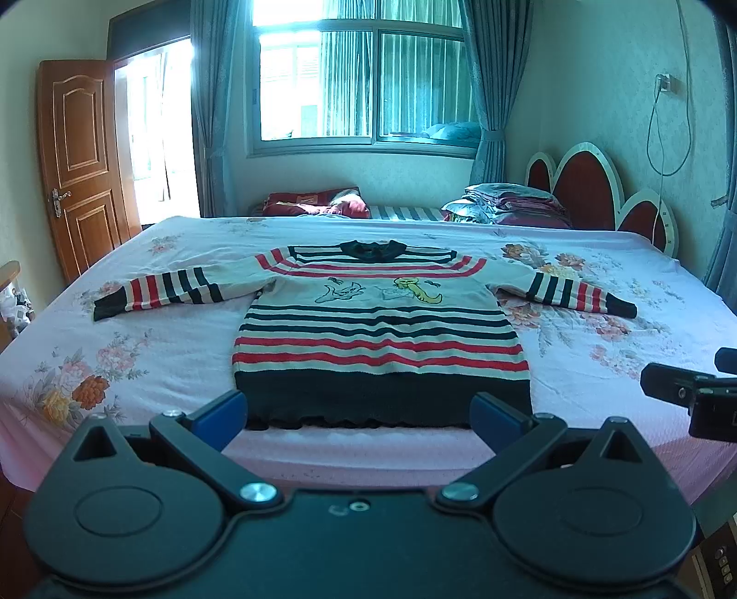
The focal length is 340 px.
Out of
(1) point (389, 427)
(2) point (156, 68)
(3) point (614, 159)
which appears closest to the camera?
(1) point (389, 427)

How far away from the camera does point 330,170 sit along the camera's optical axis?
89.64 inches

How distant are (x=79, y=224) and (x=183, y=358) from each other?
2.302 metres

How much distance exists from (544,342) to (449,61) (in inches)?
95.38

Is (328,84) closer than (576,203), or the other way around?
(576,203)

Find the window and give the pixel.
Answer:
[359, 88]

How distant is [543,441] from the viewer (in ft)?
0.250

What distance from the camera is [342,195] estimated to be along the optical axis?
2.128 m

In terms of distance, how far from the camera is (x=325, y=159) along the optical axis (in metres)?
2.239

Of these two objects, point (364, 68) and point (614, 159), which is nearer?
point (614, 159)

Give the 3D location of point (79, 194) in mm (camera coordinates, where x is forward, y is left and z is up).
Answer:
(1727, 2008, 844)

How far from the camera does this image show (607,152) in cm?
138.1

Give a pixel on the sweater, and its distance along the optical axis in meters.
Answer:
(378, 337), 0.521 meters

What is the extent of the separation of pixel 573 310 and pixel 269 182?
2.204 metres

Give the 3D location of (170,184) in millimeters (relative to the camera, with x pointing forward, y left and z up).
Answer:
(3517, 2325, 1563)

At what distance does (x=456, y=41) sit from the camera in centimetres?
186.9

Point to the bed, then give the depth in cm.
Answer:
(138,350), 46.4 cm

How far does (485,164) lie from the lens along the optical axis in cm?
217.6

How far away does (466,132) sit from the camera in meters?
2.290

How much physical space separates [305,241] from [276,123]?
6.192 feet
